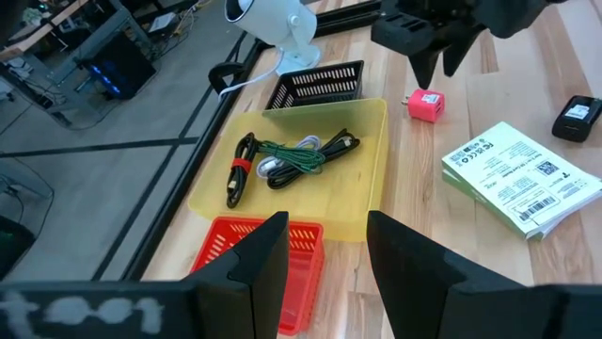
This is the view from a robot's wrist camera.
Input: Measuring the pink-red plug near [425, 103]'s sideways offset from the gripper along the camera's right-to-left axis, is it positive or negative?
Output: negative
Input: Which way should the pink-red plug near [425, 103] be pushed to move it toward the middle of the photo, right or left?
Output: left
